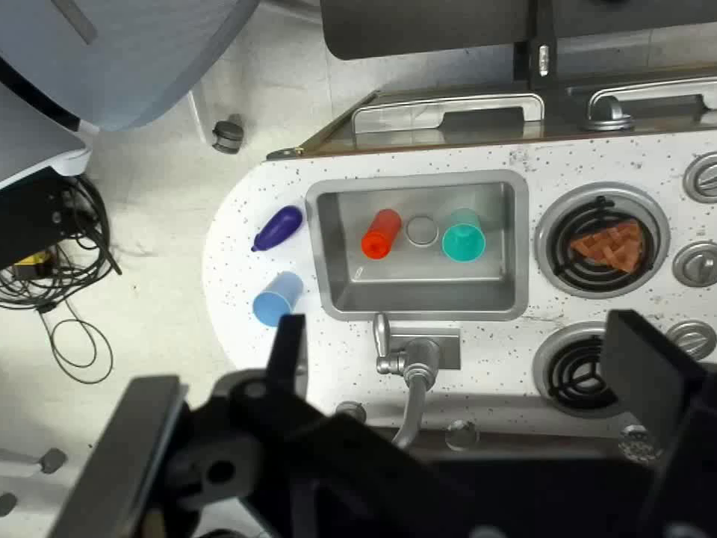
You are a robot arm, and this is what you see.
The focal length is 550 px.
Query: Work out whether the sink at 419,299 or pixel 314,66 is the more distant one.
Result: pixel 314,66
Query: Pixel 222,409 — depth? No need to be exact.
Result: about 117 mm
Query: Depth-wise, which is further back, pixel 414,39 or pixel 295,75?
Result: pixel 295,75
Query: Tell me how far it is between pixel 686,277 and the sink at 419,299. No need to be exact.
Result: about 299 mm
Query: Which object has the greater depth, pixel 582,202 or pixel 399,365?
Result: pixel 399,365
Query: Where along the depth axis is pixel 686,277, counting from the camera? No need to be exact.
Result: about 582 mm
